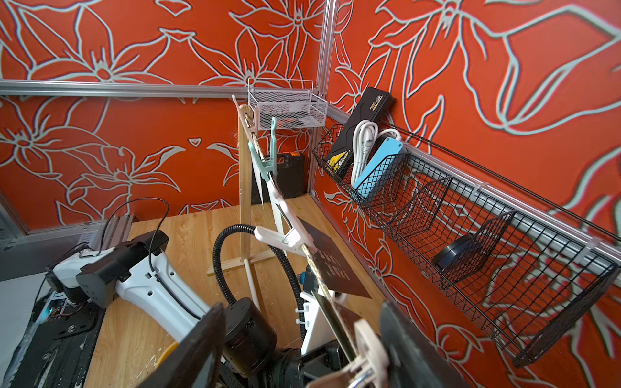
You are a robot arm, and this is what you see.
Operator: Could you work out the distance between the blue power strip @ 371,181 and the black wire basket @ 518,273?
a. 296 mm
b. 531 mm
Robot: a.
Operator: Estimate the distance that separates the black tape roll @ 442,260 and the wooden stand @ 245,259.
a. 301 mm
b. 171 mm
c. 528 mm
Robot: c.
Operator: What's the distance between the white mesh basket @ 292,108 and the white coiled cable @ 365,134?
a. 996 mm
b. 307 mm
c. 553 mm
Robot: b.
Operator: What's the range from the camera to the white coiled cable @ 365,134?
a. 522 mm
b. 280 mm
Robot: a.
